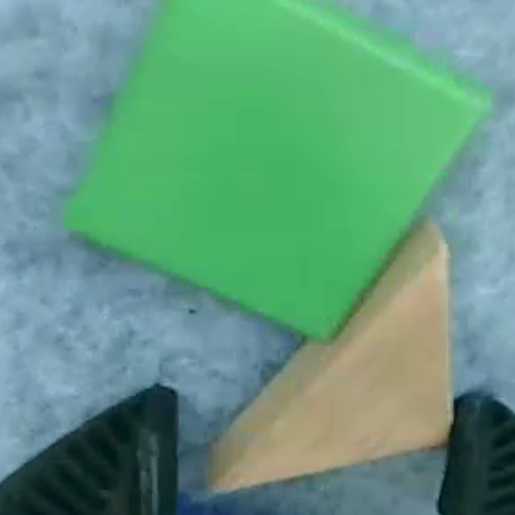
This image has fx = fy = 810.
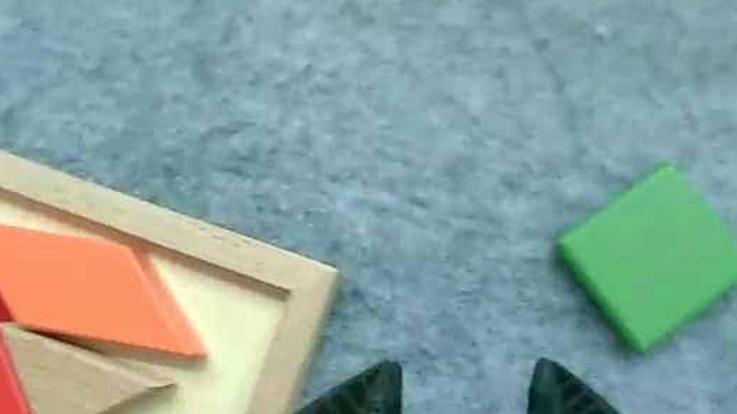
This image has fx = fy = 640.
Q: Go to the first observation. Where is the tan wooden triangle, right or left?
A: Right.
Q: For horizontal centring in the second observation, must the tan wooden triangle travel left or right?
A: Right.
